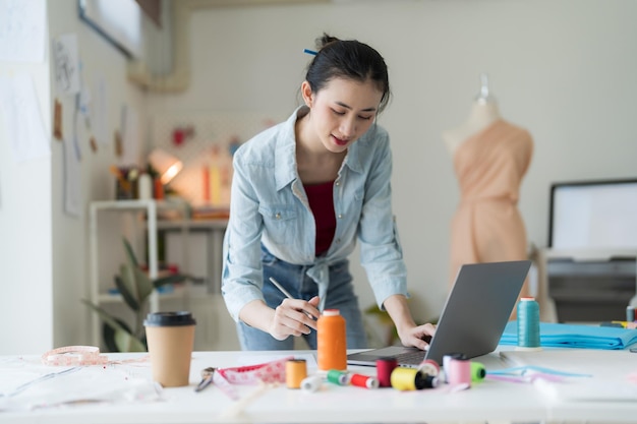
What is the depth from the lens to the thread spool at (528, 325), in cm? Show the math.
Edges: (528, 297), (529, 348)
Physical span across the view ≈ 10.9 cm
Span in pixels = √((529 − 528)² + (348 − 297)²) = 51 px
Focal length ≈ 760 px
Distance = focal length × physical span ÷ span in pixels = 760 × 10.9 ÷ 51 = 162.4 cm
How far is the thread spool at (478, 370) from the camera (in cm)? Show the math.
Edges: (476, 361), (476, 382)
Physical span across the view ≈ 3.4 cm
Span in pixels = 382 − 361 = 21 px
Distance = focal length × physical span ÷ span in pixels = 760 × 3.4 ÷ 21 = 123.0 cm
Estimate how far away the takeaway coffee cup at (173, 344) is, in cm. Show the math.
Edges: (169, 311), (169, 387)
Physical span across the view ≈ 12.5 cm
Span in pixels = 387 − 311 = 76 px
Distance = focal length × physical span ÷ span in pixels = 760 × 12.5 ÷ 76 = 125.0 cm
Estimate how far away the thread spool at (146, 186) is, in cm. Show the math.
Edges: (145, 172), (145, 199)
Physical span across the view ≈ 12.8 cm
Span in pixels = 199 − 172 = 27 px
Distance = focal length × physical span ÷ span in pixels = 760 × 12.8 ÷ 27 = 360.3 cm
